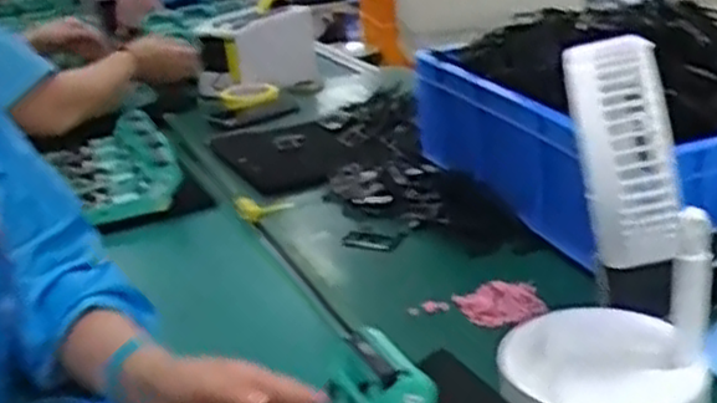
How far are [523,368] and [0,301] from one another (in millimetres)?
445

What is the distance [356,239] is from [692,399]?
45.2cm

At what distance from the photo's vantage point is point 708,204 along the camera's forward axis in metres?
0.793

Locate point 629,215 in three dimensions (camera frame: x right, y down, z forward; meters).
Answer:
(0.177, 0.009, 0.573)

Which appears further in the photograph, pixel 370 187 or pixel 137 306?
pixel 370 187

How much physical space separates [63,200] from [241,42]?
76.8 cm

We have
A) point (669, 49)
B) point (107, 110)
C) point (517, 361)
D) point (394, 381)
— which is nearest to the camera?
point (394, 381)

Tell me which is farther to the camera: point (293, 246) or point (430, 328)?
point (293, 246)

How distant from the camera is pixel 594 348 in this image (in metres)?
0.741

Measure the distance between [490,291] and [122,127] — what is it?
28.26 inches

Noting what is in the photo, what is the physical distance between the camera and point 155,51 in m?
1.373

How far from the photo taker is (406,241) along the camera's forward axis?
41.48 inches

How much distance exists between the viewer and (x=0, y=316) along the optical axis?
0.753 m

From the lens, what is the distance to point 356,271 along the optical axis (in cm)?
109.8

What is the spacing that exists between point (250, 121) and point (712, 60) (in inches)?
30.78

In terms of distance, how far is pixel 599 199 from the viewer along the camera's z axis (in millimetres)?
551

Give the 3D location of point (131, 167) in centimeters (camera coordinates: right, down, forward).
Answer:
(-30.7, -4.6, 119.7)

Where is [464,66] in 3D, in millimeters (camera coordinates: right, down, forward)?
(127, -162, 1063)

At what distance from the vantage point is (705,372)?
66.2cm

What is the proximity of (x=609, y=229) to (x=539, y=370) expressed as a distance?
18.4 centimetres

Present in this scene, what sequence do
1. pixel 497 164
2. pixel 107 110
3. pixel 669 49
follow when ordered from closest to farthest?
pixel 669 49 < pixel 497 164 < pixel 107 110

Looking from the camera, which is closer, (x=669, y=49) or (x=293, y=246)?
(x=669, y=49)

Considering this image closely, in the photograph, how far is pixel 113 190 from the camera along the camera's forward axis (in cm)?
117.1
